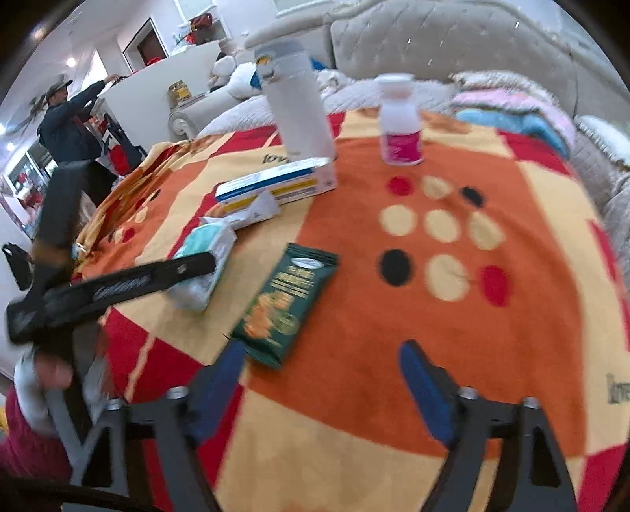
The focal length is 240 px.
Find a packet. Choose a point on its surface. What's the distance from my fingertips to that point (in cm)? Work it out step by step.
Where the fingertips would meet: at (319, 346), depth ≈ 12.9 cm
Packet: at (286, 303), depth ≈ 17.0 cm
Ahead = object depth − fingertip depth = 17.0 − 12.9 = 4.1 cm
Right of the fingertips ≈ -2.3 cm
Down from the fingertips ≈ -2.0 cm
Distance = √(ahead² + right² + down²) = √(4.1² + (-2.3)² + (-2.0)²) = 5.1 cm
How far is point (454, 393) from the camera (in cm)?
7.0
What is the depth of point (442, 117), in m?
0.315
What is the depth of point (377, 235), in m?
0.198
